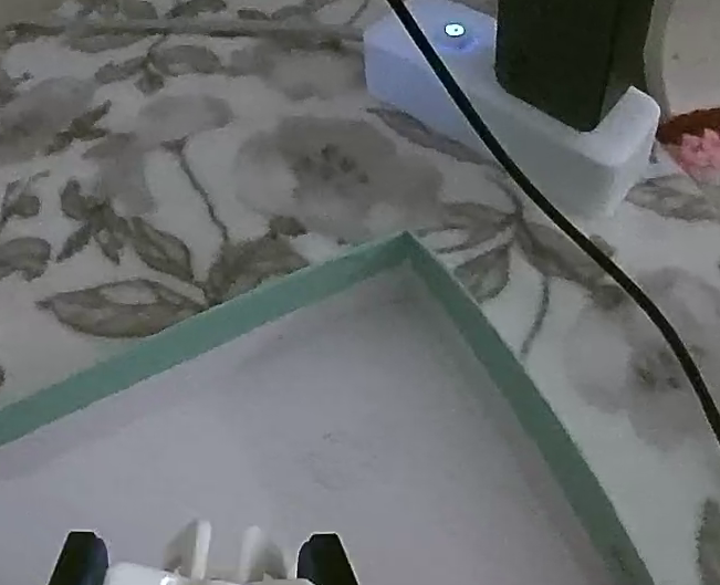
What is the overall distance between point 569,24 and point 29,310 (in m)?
0.21

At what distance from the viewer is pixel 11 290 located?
9.12 inches

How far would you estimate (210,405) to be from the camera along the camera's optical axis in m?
0.20

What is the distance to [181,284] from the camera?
0.747 feet

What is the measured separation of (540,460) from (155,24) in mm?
290

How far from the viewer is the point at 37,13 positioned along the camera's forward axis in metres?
0.36

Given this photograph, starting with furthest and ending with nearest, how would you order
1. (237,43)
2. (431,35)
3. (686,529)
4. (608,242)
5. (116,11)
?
1. (116,11)
2. (237,43)
3. (431,35)
4. (608,242)
5. (686,529)

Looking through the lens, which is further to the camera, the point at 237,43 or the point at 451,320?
the point at 237,43

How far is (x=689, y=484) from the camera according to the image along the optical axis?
17.7cm

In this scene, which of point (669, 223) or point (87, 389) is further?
point (669, 223)

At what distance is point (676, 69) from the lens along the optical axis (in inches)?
10.54

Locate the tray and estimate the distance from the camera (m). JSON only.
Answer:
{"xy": [502, 355], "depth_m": 0.174}

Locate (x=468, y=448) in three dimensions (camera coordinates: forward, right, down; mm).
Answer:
(185, 31, 42)

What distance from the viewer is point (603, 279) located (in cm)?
22.0

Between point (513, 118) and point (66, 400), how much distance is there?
0.567 feet

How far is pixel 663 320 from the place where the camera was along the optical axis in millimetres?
195

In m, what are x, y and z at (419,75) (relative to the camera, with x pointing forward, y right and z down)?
(0.253, 0.026, -0.083)

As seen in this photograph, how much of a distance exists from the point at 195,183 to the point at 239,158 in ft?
0.07
